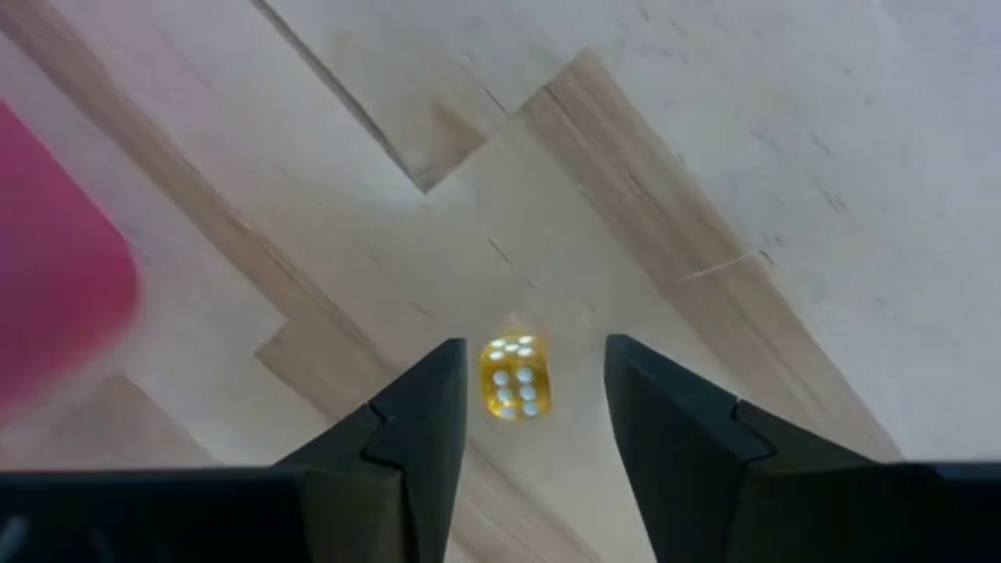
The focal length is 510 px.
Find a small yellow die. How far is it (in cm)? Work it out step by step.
Pixel: (516, 376)
Edges: (512, 335), (517, 419)
Apparent size = √((517 − 512)² + (419 − 335)²) = 84 px
Real size ≈ 1.8 cm
Distance from the camera = focal length × real size / apparent size = 510 × 1.8 / 84 = 10.9 cm
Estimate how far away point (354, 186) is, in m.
0.11
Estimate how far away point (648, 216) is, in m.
0.11
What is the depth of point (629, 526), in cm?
12.8
